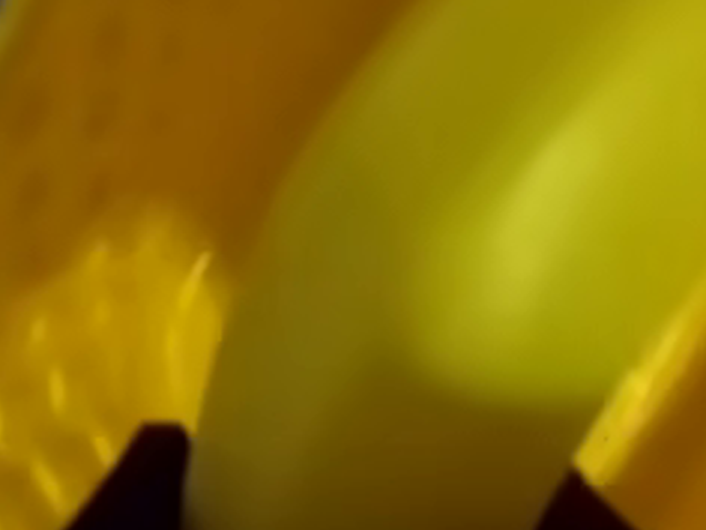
- which farther the spot at pixel (7,318) or the spot at pixel (674,453): spot at pixel (674,453)
- the spot at pixel (686,438) z-depth (cm): 26
- the spot at pixel (58,10) depth (cm): 16
- range to the spot at pixel (7,360) (cm): 21
- the spot at pixel (255,202) z distance from camera (cm): 25
- the spot at pixel (76,429) distance from viewpoint (cm): 24
